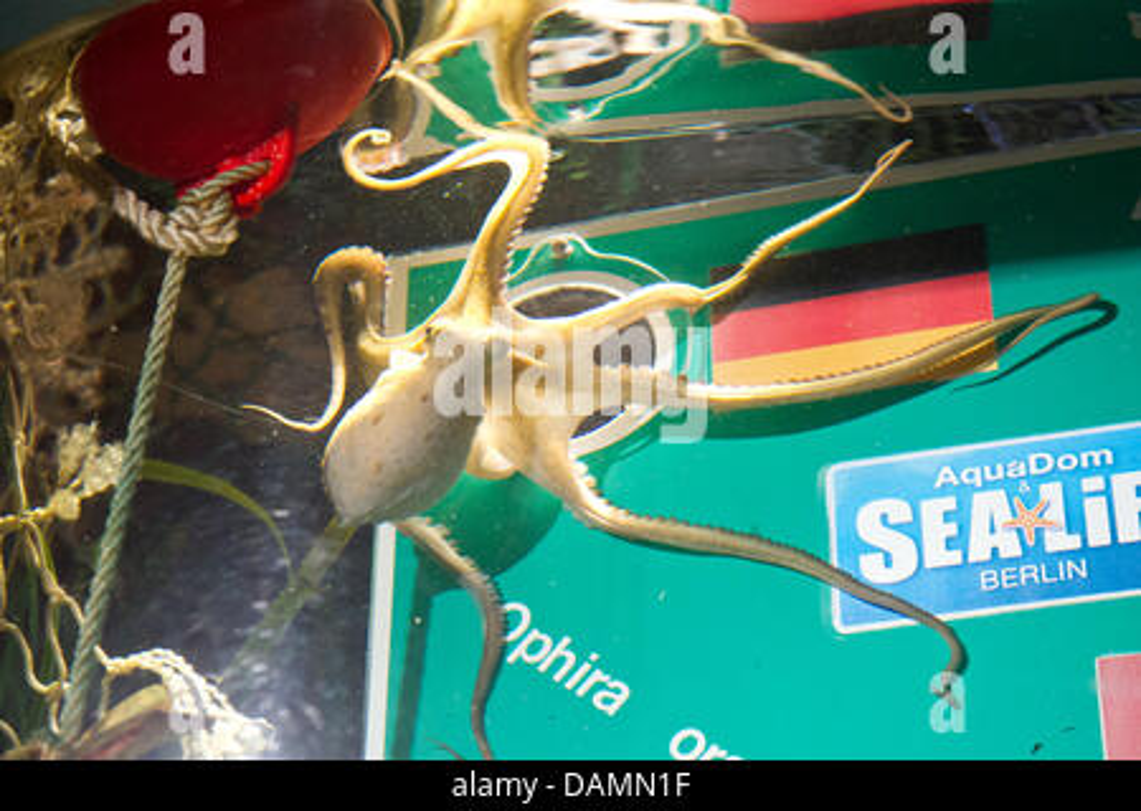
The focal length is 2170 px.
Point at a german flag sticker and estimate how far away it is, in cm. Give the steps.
Location: (850, 307)
Endpoints: (713, 345), (987, 269)
Apparent size = sqrt((987 - 713)^2 + (345 - 269)^2) = 284 px
Physical size: about 16.7 cm
Depth = focal length * physical size / apparent size = 2170 * 16.7 / 284 = 127.6 cm
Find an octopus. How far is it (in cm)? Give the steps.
Location: (548, 383)
Endpoints: (252, 406), (1096, 300)
Apparent size = sqrt((1096 - 252)^2 + (406 - 300)^2) = 851 px
Physical size: about 50.8 cm
Depth = focal length * physical size / apparent size = 2170 * 50.8 / 851 = 129.5 cm
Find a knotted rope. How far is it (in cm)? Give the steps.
Location: (183, 244)
Endpoints: (67, 736), (204, 183)
Apparent size = sqrt((204 - 67)^2 + (736 - 183)^2) = 570 px
Physical size: about 36.1 cm
Depth = focal length * physical size / apparent size = 2170 * 36.1 / 570 = 137.4 cm
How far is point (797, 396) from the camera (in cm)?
126.1
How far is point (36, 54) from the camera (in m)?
1.43
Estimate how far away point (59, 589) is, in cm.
133.4
